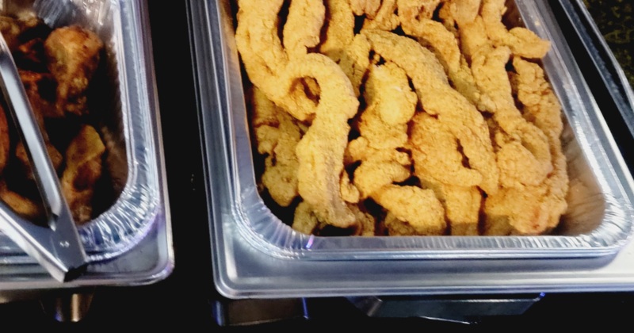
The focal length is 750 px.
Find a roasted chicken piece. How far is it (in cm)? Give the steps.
Pixel: (82, 172)
Edges: (76, 222), (88, 125)
Span in pixels = √((88 - 76)² + (222 - 125)²) = 98 px
Actual span ≈ 7.1 cm
Distance = focal length × actual span / span in pixels = 750 × 7.1 / 98 = 54.3 cm
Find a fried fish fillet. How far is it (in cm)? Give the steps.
Pixel: (555, 186)
Edges: (525, 234), (538, 66)
Span in pixels = √((538 - 525)² + (234 - 66)²) = 169 px
Actual span ≈ 13.9 cm
Distance = focal length × actual span / span in pixels = 750 × 13.9 / 169 = 61.7 cm
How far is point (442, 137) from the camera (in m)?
0.62
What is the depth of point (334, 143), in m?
0.59
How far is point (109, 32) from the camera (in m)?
0.63
